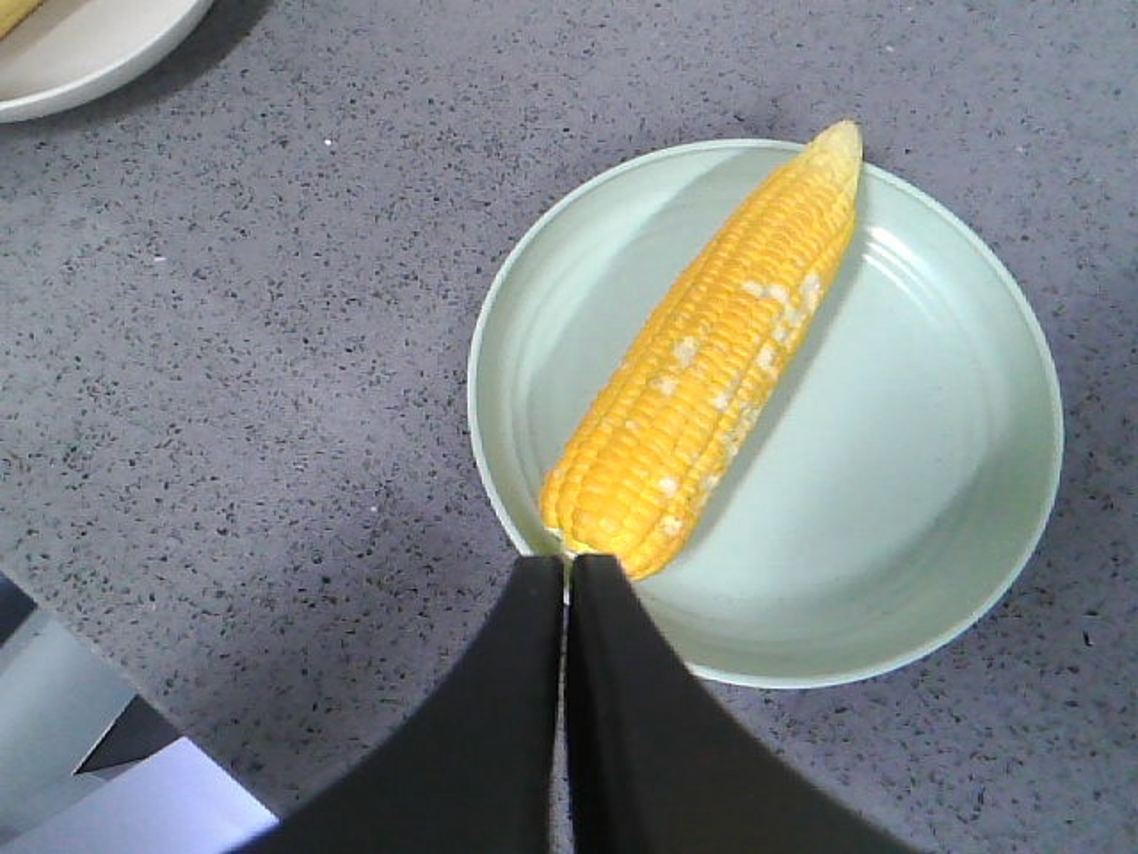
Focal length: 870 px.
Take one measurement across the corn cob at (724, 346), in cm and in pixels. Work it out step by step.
Actual size ≈ 4.2 cm
Edge pixels: (659, 305), (777, 380)
Size in pixels = √((777 - 659)² + (380 - 305)²) = 140 px
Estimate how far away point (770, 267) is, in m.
0.268
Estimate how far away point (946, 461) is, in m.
0.300
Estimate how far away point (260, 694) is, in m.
0.271
